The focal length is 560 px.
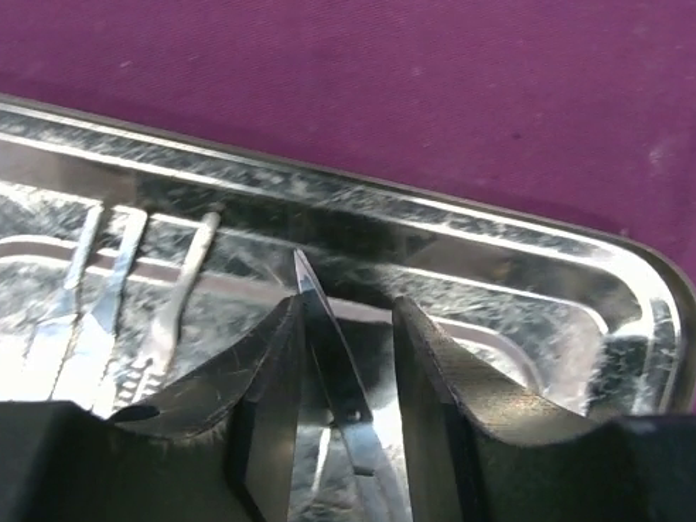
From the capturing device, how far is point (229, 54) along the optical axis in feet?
0.469

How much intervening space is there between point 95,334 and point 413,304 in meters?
0.086

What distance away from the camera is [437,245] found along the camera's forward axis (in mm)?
154

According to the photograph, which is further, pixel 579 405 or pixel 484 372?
pixel 579 405

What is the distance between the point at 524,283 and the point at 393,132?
0.057 metres

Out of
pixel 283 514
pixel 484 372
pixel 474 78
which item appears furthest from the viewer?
pixel 474 78

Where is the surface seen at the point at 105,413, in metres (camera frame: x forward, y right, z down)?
(0.155, -0.067, 0.042)

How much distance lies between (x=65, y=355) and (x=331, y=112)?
0.098m

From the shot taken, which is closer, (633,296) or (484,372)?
(484,372)

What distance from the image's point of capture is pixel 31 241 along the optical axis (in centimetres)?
14.6

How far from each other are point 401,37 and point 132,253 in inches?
3.62

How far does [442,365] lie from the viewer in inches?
3.81

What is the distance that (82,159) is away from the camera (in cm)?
14.3

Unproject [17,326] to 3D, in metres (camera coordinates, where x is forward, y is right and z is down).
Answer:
(0.150, -0.089, 0.017)

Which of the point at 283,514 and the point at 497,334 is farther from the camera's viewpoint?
the point at 497,334

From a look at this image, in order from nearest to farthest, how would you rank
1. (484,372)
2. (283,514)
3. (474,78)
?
(484,372), (283,514), (474,78)

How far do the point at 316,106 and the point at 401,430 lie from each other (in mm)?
95

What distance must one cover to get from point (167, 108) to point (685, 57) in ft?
0.470

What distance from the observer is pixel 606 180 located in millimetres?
156

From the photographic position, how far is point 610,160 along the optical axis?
156 millimetres

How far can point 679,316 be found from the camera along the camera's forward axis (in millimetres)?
160

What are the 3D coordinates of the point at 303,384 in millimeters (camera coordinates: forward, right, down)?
(156, -12, 34)

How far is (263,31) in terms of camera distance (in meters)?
0.143
